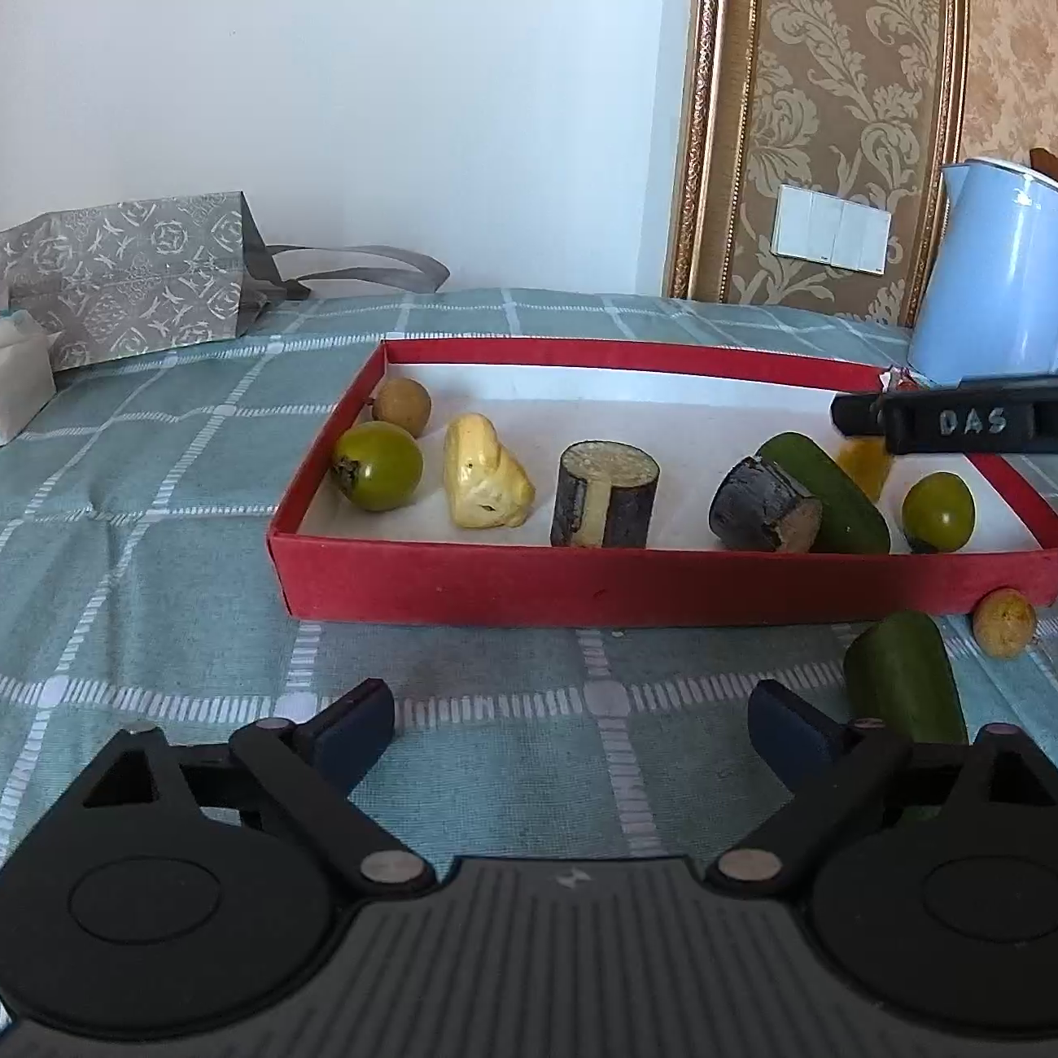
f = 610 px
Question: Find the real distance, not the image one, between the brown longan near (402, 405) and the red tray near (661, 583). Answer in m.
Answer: 0.16 meters

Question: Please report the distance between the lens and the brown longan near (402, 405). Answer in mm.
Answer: 266 millimeters

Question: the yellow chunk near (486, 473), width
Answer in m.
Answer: 0.03 meters

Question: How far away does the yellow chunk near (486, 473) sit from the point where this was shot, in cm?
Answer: 21 centimeters

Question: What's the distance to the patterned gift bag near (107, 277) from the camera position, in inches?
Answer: 13 inches

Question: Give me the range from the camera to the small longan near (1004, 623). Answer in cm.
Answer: 18 centimeters

